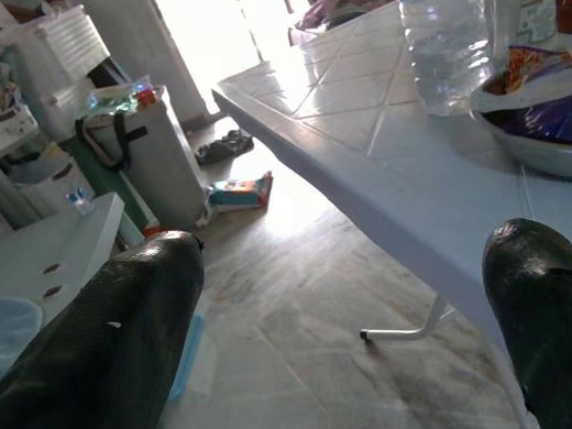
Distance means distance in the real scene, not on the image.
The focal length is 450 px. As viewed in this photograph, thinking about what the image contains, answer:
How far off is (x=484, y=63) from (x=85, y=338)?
0.362 metres

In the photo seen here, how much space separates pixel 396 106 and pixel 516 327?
37.5 centimetres

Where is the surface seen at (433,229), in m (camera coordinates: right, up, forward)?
(0.085, -0.009, 0.252)

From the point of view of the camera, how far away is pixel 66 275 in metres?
0.964

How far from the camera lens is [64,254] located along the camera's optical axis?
1.051 m

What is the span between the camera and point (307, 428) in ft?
3.068

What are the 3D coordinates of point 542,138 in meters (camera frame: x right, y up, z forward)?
(0.144, 0.043, 0.242)

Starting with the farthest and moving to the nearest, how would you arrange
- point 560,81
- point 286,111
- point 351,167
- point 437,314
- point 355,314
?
point 355,314 > point 437,314 > point 286,111 > point 351,167 > point 560,81

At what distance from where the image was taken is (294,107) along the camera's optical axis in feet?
1.762

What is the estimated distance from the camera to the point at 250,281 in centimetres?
137.7

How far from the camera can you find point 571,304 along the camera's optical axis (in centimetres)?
6.4

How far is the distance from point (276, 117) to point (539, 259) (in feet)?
1.545

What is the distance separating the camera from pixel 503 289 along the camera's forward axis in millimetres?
84

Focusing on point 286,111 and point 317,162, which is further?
point 286,111

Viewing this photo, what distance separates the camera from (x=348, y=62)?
622mm

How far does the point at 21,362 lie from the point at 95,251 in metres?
1.034

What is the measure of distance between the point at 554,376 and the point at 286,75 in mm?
654

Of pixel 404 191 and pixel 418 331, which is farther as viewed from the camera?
pixel 418 331

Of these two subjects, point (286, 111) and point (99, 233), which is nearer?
point (286, 111)

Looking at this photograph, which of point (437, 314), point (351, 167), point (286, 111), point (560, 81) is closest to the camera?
point (560, 81)

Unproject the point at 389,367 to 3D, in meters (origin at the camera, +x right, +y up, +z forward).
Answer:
(0.233, -0.345, 0.977)

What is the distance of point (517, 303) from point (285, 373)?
1.051 meters

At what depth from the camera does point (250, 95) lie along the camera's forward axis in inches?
25.92
